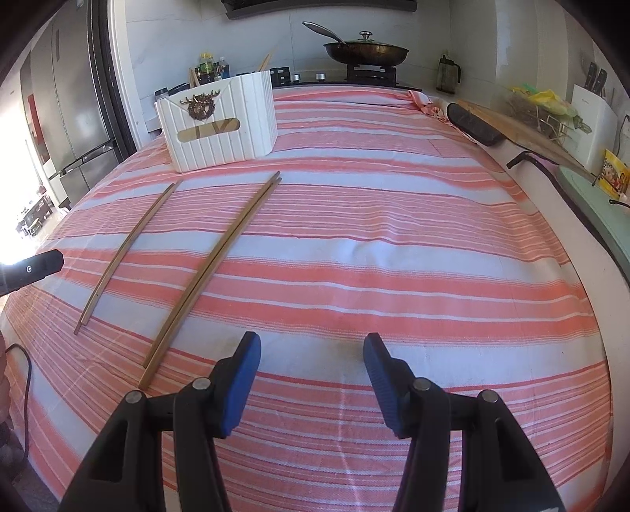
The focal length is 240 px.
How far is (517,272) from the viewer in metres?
0.145

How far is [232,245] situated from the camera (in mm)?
186

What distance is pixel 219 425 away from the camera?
0.060 m

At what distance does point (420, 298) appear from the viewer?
142mm

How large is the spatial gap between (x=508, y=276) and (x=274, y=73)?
3.315ft

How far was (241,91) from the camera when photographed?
0.743 feet

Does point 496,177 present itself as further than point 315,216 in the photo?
Yes

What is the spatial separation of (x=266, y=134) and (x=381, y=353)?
31.1cm

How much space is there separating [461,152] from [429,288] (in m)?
0.281

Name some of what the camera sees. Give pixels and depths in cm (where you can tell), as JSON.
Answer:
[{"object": "box", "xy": [218, 122], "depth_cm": 25.5}, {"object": "cutting board", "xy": [523, 134]}, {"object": "pairs", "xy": [126, 250], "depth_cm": 19.7}, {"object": "pan", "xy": [366, 51]}]

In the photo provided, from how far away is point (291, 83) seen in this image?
62.4cm

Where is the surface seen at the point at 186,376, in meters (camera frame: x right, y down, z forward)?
(-0.071, 0.059, 0.116)

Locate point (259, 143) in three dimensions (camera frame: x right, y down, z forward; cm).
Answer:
(-7.0, -17.4, 29.0)

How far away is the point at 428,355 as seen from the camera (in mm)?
117

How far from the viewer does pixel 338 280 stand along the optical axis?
0.156 m

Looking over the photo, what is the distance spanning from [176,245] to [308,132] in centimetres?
29.2

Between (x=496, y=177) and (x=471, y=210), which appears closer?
(x=471, y=210)

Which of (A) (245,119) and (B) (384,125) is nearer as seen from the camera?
(A) (245,119)
